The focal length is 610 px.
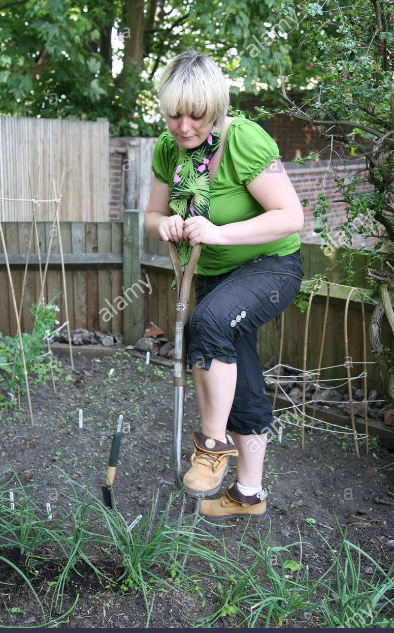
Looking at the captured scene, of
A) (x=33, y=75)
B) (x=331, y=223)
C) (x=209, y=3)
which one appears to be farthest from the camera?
(x=331, y=223)

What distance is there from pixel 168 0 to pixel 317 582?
35.9ft

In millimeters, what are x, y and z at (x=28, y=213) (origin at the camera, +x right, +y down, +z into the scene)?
(-2017, -1229, 7256)

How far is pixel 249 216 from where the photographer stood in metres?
2.25

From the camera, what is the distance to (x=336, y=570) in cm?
210

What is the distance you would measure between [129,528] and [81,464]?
119 cm

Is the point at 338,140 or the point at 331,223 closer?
the point at 338,140

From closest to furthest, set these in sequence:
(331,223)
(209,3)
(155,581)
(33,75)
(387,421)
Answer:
(155,581) < (387,421) < (209,3) < (33,75) < (331,223)

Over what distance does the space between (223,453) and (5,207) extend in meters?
5.62

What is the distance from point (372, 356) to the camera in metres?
3.77

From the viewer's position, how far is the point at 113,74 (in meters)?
9.82

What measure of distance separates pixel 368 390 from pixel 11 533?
2.49 metres

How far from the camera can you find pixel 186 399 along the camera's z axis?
4203mm

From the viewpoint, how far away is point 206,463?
220 cm

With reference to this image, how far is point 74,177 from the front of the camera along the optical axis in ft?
25.1

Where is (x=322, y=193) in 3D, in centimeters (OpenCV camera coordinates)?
(63, -62, 308)

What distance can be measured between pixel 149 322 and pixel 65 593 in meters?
3.52

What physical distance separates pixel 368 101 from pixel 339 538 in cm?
187

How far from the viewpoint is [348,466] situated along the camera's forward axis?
329 centimetres

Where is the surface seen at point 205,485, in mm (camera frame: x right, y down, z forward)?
(32, 610, 2186)

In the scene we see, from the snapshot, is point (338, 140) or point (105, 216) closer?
point (338, 140)

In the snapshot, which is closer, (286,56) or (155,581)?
(155,581)

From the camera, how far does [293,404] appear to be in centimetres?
385
